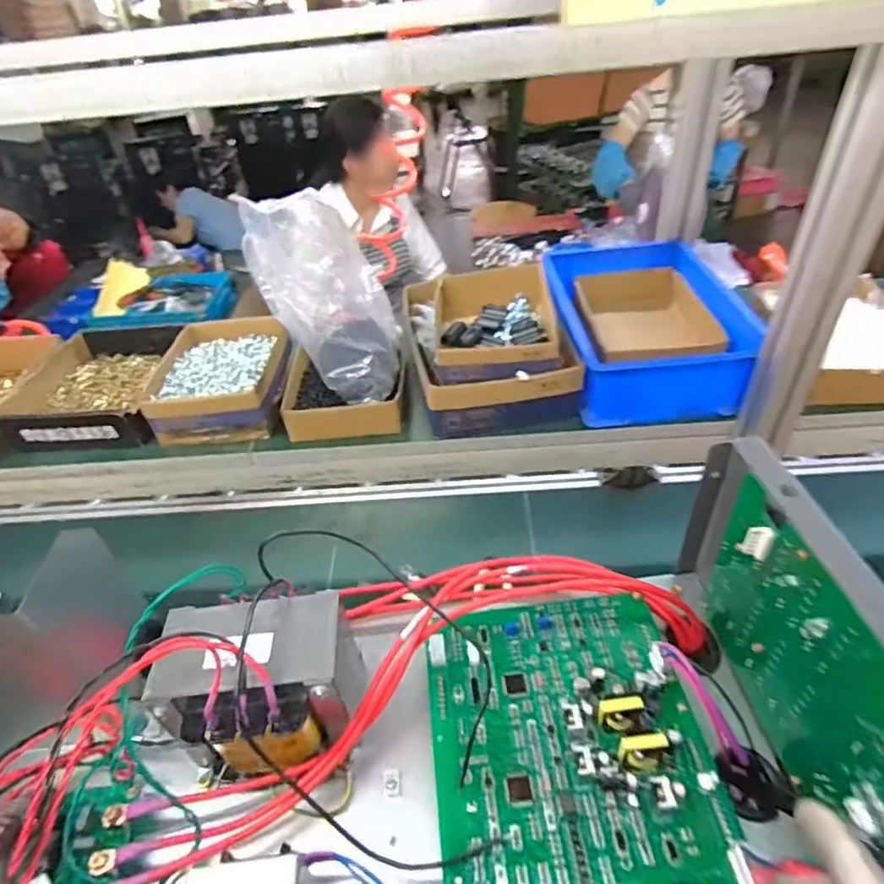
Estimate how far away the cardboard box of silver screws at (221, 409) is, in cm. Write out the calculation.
Edge pixels: (144, 389), (283, 389)
Real size ≈ 17.2 cm
Size in the image = 283 − 144 = 139 px
Focal length ≈ 570 px
Distance from the camera = focal length × real size ÷ size in the image = 570 × 17.2 ÷ 139 = 70.5 cm
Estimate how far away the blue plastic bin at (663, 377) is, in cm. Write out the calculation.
Edge pixels: (561, 326), (766, 326)
Real size ≈ 25.7 cm
Size in the image = 766 − 561 = 205 px
Distance from the camera = focal length × real size ÷ size in the image = 570 × 25.7 ÷ 205 = 71.5 cm
